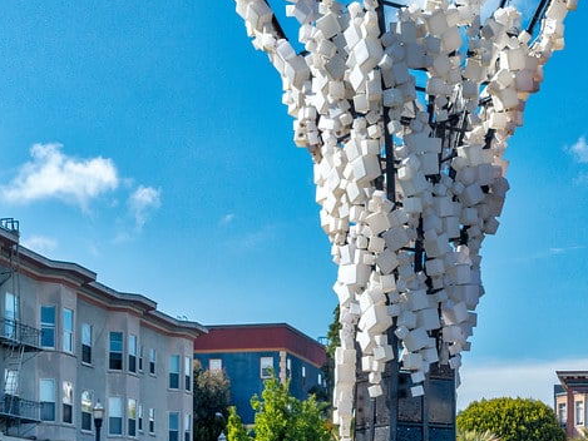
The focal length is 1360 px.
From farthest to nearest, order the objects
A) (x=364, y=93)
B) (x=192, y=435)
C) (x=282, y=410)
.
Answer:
(x=192, y=435)
(x=282, y=410)
(x=364, y=93)

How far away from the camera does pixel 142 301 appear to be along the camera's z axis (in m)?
57.7

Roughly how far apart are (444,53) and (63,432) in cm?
2886

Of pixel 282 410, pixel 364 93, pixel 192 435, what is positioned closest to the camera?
pixel 364 93

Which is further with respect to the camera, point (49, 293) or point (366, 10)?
point (49, 293)

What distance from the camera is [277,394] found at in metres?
49.9

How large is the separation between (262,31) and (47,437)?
2527cm

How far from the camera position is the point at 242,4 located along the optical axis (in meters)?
27.7

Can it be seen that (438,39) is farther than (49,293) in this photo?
No

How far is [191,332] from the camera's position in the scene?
64.8 metres

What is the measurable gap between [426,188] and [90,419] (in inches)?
1237

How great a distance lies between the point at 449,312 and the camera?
25461 mm

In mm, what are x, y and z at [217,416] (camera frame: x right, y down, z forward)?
(-4177, 10771, 74911)

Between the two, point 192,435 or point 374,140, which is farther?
point 192,435

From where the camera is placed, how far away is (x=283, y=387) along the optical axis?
50976 millimetres

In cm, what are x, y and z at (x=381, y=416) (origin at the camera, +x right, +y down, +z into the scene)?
(163, 365, 2516)

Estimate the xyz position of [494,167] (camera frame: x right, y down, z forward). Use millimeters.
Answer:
(3921, -1043, 26319)

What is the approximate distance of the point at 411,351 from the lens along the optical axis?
2482 cm

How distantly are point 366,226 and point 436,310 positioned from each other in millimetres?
2103

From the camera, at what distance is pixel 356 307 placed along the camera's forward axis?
25519 millimetres

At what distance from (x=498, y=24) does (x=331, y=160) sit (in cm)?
423

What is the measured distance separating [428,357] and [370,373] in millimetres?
1198

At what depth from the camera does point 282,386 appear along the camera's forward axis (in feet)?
168
